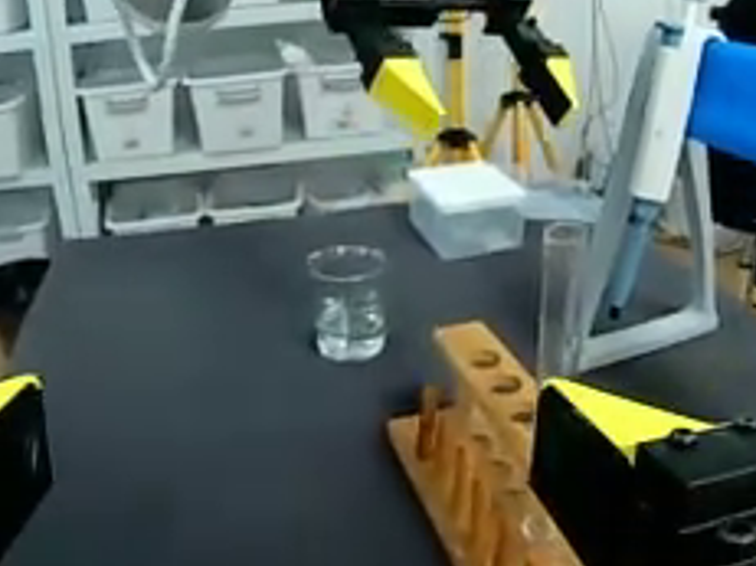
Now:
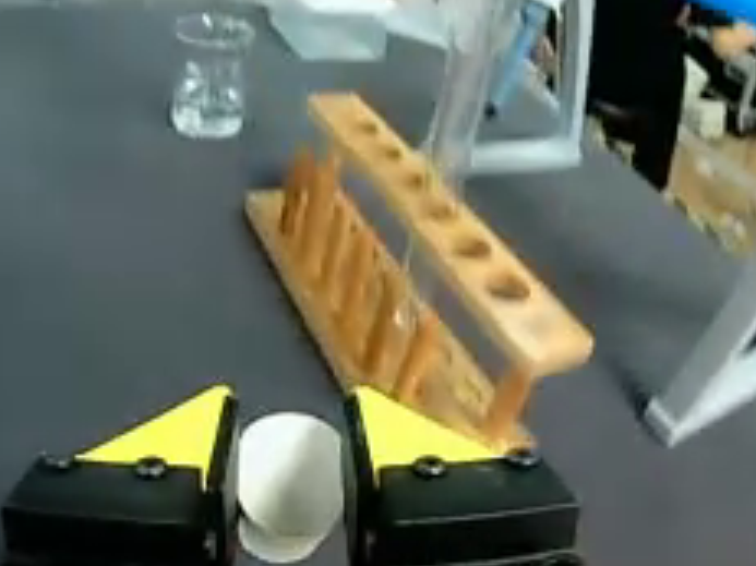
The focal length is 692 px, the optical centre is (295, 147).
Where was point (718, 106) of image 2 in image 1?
out of view
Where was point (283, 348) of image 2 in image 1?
[419, 564]
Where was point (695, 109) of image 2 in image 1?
out of view
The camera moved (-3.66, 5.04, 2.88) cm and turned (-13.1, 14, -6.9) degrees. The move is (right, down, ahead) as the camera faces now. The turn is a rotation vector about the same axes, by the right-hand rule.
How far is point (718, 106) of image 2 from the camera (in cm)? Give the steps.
Same point in image 1: out of view, so can't triangulate
Depth ~ 270.0 cm
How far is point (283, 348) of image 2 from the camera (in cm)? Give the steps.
Same point in image 1: (419, 564)
Lens distortion: too large to triangulate
Depth ~ 35.7 cm
